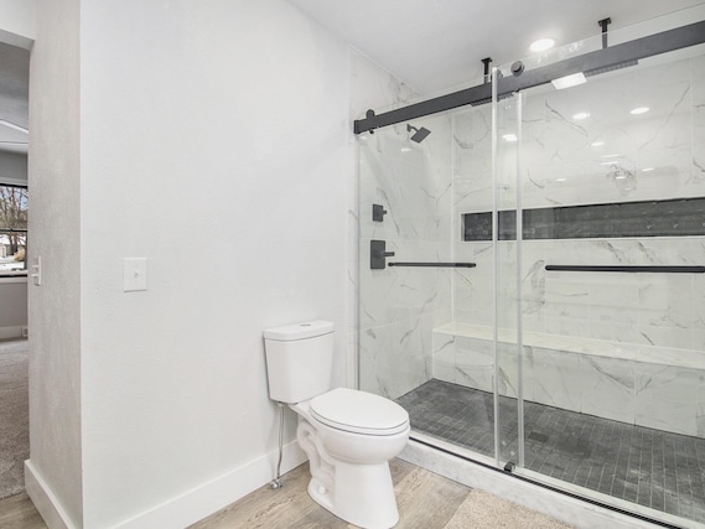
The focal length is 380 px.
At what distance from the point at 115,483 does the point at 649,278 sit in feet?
10.5

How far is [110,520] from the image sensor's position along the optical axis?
1374 millimetres

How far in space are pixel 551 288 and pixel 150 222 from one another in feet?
8.90

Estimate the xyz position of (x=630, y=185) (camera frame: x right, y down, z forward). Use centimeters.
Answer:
(191, -55, 266)

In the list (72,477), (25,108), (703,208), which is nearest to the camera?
(72,477)

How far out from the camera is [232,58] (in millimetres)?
1756

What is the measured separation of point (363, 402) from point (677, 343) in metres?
2.14

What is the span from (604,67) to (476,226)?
978 mm

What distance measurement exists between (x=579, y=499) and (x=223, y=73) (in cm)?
244

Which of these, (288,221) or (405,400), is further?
(405,400)

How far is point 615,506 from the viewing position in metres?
1.58

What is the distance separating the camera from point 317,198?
7.20 ft

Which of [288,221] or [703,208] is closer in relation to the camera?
[288,221]

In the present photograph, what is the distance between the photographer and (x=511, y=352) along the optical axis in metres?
2.06

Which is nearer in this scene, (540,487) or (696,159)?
(540,487)

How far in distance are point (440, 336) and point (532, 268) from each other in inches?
31.1

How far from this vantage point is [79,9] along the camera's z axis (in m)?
1.29

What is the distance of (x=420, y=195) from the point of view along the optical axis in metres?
2.67

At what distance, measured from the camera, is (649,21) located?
2.13 metres

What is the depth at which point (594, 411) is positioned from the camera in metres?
2.56

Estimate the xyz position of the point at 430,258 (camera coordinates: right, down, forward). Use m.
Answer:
(0.54, -0.04, 2.66)

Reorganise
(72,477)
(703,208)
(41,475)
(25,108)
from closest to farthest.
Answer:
1. (72,477)
2. (41,475)
3. (703,208)
4. (25,108)

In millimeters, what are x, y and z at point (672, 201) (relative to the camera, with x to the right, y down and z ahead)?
(2087, -413, 2529)
